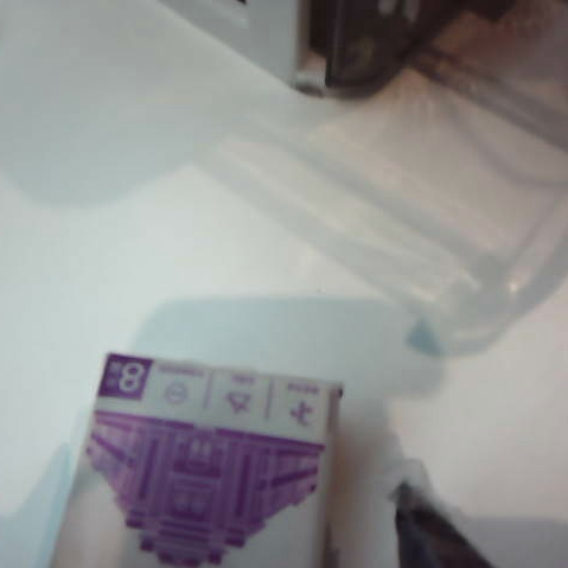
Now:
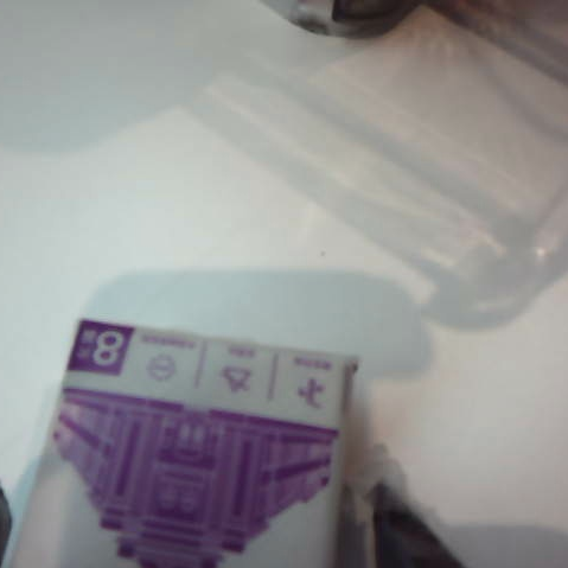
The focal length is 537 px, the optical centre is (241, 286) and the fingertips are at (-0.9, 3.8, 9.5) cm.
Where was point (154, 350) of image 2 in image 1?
[170, 378]
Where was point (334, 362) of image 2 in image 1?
[322, 387]
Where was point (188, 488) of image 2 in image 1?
[198, 494]
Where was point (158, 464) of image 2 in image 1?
[173, 474]
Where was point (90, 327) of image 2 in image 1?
[116, 360]
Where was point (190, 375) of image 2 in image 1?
[199, 399]
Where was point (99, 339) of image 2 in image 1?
[123, 370]
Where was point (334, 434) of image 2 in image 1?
[321, 448]
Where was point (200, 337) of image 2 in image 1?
[209, 366]
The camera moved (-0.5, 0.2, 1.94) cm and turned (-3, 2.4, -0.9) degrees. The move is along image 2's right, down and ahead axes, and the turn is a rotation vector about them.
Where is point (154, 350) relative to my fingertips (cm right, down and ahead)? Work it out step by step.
In image 1: (170, 378)
Lens distortion: small
With the camera's turn undone = (170, 378) rotated by (3, -2.4, 0.9) degrees = (146, 348)
Disparity in x = 146 − 154 = -8 px, too small to triangulate
Depth by eye ≈ 10.0 cm
Right of the camera = (x − centre x) × depth / focal length = (154 − 241) × 10.0 / 537 = -1.6 cm
Down from the camera = (y − centre y) × depth / focal length = (350 − 286) × 10.0 / 537 = 1.2 cm
From the fingertips = (right, down, depth) − fingertips = (-1.6, 1.2, 10.0) − (-0.9, 3.8, 9.5) = (-0.7, -2.6, 0.5) cm
Is that point where the fingertips would close? no
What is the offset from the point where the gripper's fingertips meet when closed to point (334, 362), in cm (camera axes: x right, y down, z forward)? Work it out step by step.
In image 1: (322, 387)
Lens distortion: small
With the camera's turn undone = (322, 387) rotated by (3, -2.4, 0.9) degrees = (297, 359)
Disparity in x = 297 − 334 = -37 px
Pixels from centre = 297 − 241 = 56 px
Depth = (focal length × move right − pixels from centre × move ahead) / disparity = (537 × (-0.5) − 56 × 1.94) / (-37) = (-268.5 − 108.64) / (-37) = -377.14 / (-37) = 10.2 cm
Right of the camera = (x − centre x) × depth / focal length = (334 − 241) × 10.2 / 537 = 1.8 cm
Down from the camera = (y − centre y) × depth / focal length = (362 − 286) × 10.2 / 537 = 1.4 cm
From the fingertips = (right, down, depth) − fingertips = (1.8, 1.4, 10.2) − (-0.9, 3.8, 9.5) = (2.7, -2.4, 0.7) cm
Is that point where the fingertips would close? no
